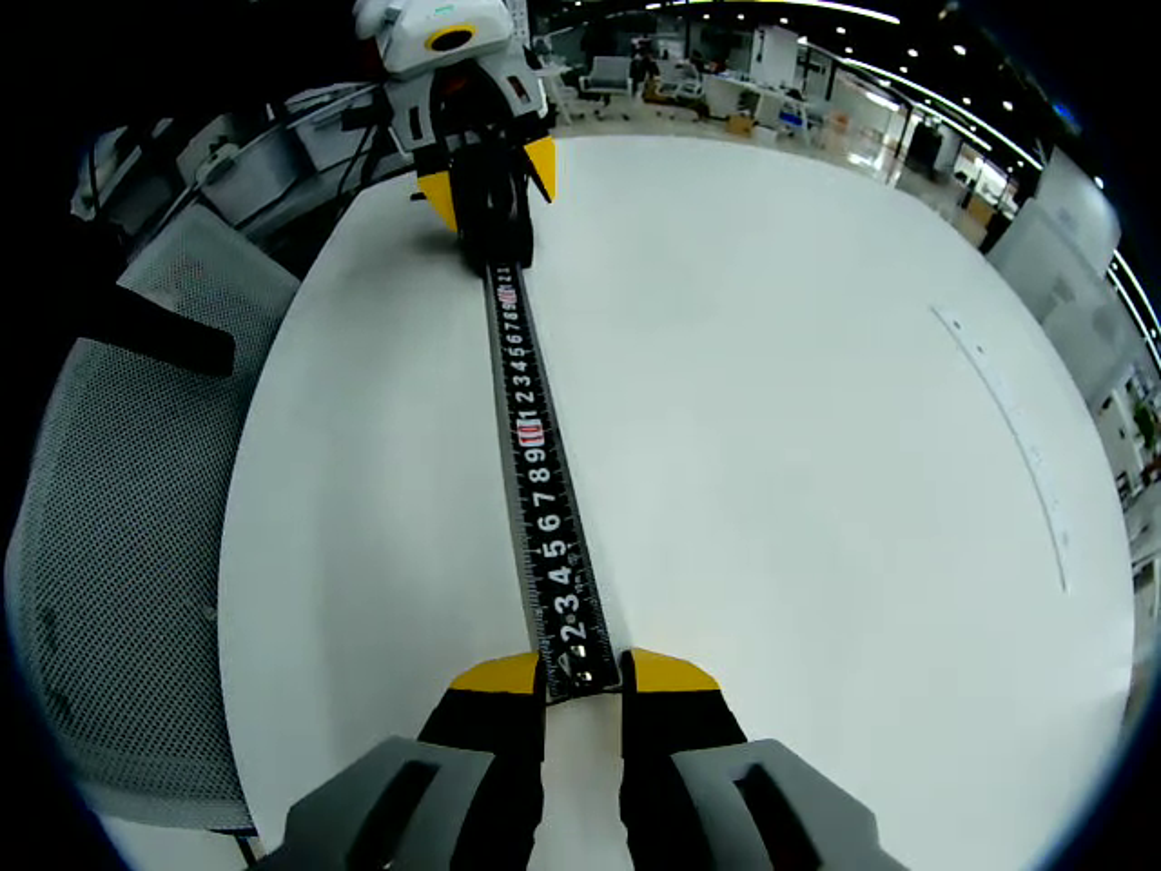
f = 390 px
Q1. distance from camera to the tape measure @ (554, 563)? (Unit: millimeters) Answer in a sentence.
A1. From where the picture was taken, the tape measure @ (554, 563) is about 132 mm away.

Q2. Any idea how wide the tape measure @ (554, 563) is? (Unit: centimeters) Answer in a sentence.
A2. The real width of the tape measure @ (554, 563) is roughly 2.4 cm.

